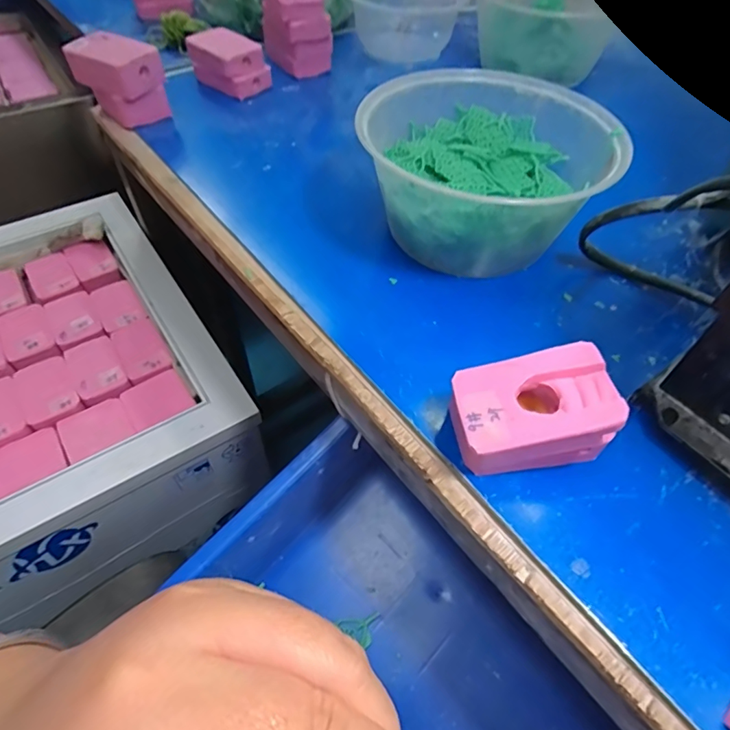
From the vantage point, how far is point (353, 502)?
1.234ft

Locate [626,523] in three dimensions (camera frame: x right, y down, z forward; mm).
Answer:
(123, 75, 230)

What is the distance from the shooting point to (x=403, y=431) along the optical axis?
0.855 feet

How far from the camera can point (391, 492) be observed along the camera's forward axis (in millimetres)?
374

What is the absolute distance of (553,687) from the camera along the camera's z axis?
0.995 ft

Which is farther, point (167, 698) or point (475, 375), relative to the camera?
point (475, 375)

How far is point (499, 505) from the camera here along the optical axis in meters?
0.233

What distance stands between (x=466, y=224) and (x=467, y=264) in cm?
3.8

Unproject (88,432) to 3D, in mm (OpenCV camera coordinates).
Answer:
(-266, 65, 470)

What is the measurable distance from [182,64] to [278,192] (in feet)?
1.021

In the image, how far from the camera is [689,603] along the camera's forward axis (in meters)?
0.208

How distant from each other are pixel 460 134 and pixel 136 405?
1.260 feet

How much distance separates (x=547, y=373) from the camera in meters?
0.235

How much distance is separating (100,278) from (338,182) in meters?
0.332

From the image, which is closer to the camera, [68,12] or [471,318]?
[471,318]

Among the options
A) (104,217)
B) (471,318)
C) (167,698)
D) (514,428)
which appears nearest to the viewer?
(167,698)

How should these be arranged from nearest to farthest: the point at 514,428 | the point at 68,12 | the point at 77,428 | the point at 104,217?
the point at 514,428, the point at 77,428, the point at 104,217, the point at 68,12

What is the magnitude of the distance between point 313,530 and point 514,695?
16.9 cm

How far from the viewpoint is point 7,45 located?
33.16 inches

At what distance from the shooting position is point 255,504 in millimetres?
314

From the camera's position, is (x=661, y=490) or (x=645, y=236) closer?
(x=661, y=490)

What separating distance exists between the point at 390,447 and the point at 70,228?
0.525 metres

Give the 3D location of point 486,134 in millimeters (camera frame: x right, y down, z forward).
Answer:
(89, -168, 356)
